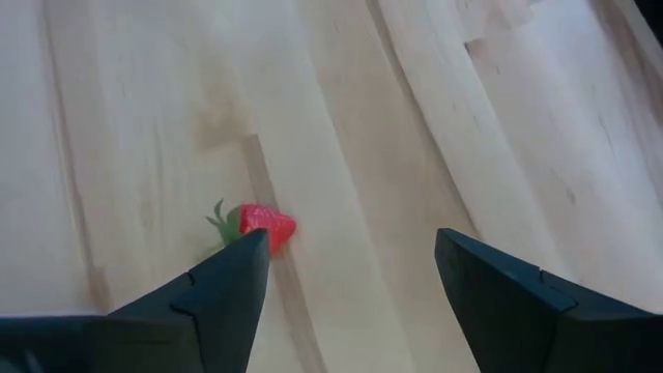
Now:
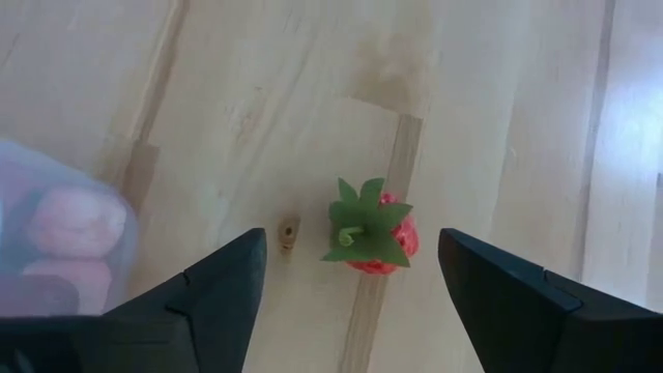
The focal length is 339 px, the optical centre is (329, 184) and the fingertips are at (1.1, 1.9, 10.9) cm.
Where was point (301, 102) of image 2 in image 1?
[172, 176]
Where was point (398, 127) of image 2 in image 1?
[243, 151]
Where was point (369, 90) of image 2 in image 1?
[212, 138]
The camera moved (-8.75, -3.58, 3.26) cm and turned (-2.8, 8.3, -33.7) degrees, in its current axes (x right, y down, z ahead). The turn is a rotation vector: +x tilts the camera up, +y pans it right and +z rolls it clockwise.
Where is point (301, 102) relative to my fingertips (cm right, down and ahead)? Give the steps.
Same point in image 1: (172, 176)
Lens distortion: small
Without the rotation = (172, 176) rotated by (2.8, -8.3, 33.7) degrees = (148, 51)
Shift in x = 148 - 301 = -153 px
Pixels from centre = 148 - 329 = -181 px
Depth = (focal length · move right - pixels from centre · move ahead) / shift = (339 · (-8.75) - (-181) · 3.26) / (-153) = (-2966.25 - (-590.06)) / (-153) = -2376.19 / (-153) = 15.5 cm
Right of the camera = (x - centre x) · depth / focal length = (301 - 329) · 15.5 / 339 = -1.3 cm
Down from the camera = (y - centre y) · depth / focal length = (102 - 184) · 15.5 / 339 = -3.7 cm
From the fingertips = (right, down, depth) - fingertips = (-1.3, -3.7, 15.5) - (1.1, 1.9, 10.9) = (-2.4, -5.6, 4.6) cm
Between the fingers? no
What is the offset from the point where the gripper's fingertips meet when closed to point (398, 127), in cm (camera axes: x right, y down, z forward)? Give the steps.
Same point in image 1: (243, 151)
Lens distortion: small
Without the rotation = (243, 151) rotated by (2.8, -8.3, 33.7) degrees = (230, 74)
Shift in x = 230 - 398 = -168 px
Pixels from centre = 230 - 329 = -99 px
Depth = (focal length · move right - pixels from centre · move ahead) / shift = (339 · (-8.75) - (-99) · 3.26) / (-168) = (-2966.25 - (-322.74)) / (-168) = -2643.51 / (-168) = 15.7 cm
Right of the camera = (x - centre x) · depth / focal length = (398 - 329) · 15.7 / 339 = 3.2 cm
Down from the camera = (y - centre y) · depth / focal length = (127 - 184) · 15.7 / 339 = -2.6 cm
From the fingertips = (right, down, depth) - fingertips = (3.2, -2.6, 15.7) - (1.1, 1.9, 10.9) = (2.1, -4.5, 4.8) cm
Between the fingers? no
